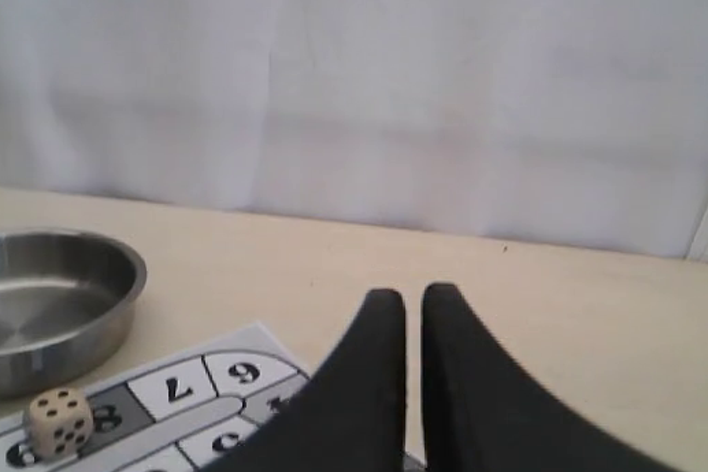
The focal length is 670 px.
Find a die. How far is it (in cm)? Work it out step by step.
Position in the image: (60, 423)
Edge pixels: (49, 390), (68, 454)
Apparent size = √((68 - 49)² + (454 - 390)²) = 67 px
Real size ≈ 3.8 cm
Distance from the camera = focal length × real size / apparent size = 670 × 3.8 / 67 = 38.0 cm
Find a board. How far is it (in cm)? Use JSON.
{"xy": [175, 387], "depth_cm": 45.5}
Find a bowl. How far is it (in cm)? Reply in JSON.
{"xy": [32, 361], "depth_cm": 41.8}
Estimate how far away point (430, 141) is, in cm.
70.3
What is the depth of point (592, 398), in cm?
48.7
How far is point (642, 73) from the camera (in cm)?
66.6
